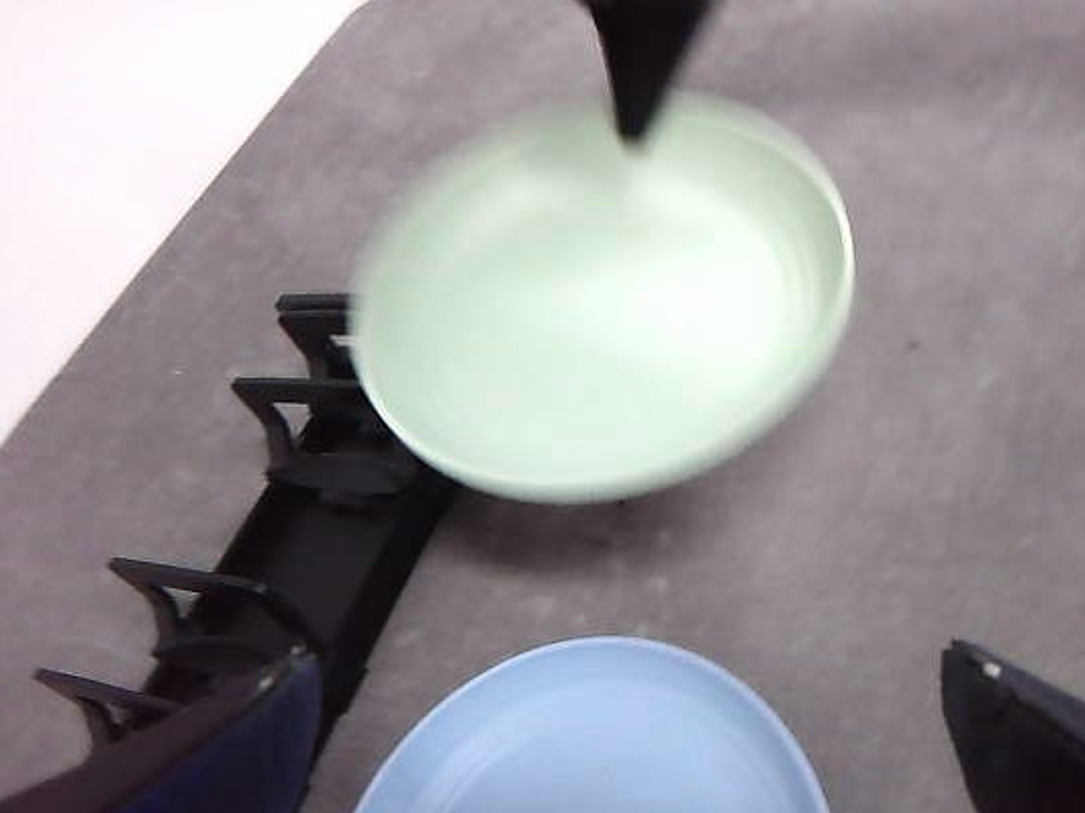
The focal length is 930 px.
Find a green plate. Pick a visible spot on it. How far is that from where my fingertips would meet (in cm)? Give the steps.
Where the fingertips would meet: pixel (632, 677), depth ≈ 13.3 cm
Green plate: pixel (591, 313), depth ≈ 39.4 cm
Forward = object depth − fingertip depth = 39.4 − 13.3 = 26.1 cm
Right of the fingertips ≈ -1.7 cm
Down from the fingertips ≈ -10.2 cm
Distance = √(forward² + right² + down²) = √(26.1² + (-1.7)² + (-10.2)²) = 28.1 cm
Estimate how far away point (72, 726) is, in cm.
50.2
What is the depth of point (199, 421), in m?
0.630
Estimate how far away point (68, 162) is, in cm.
73.3
